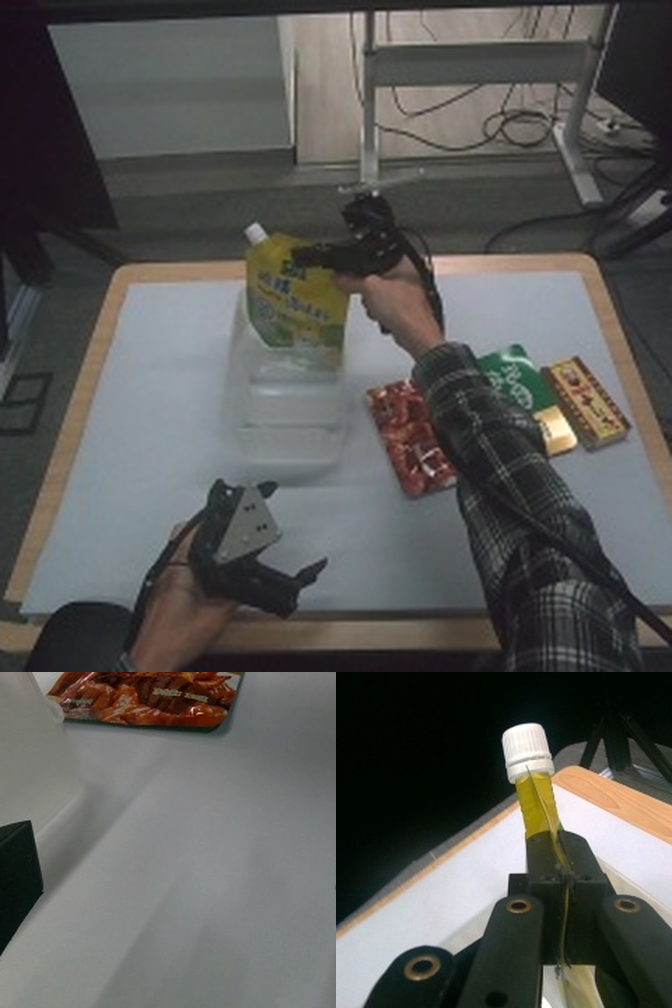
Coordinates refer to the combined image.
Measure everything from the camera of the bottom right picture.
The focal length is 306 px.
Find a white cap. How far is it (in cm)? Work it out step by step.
Position in the image: (528, 750)
Edge pixels: (504, 757), (548, 747)
Span in the image = sqrt((548 - 504)**2 + (757 - 747)**2) = 45 px
True span ~ 1.7 cm
Distance from the camera = focal length * true span / span in the image = 306 * 1.7 / 45 = 11.6 cm
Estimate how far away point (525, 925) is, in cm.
6.4
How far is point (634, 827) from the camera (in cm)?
34.6
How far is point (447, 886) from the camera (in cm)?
39.2
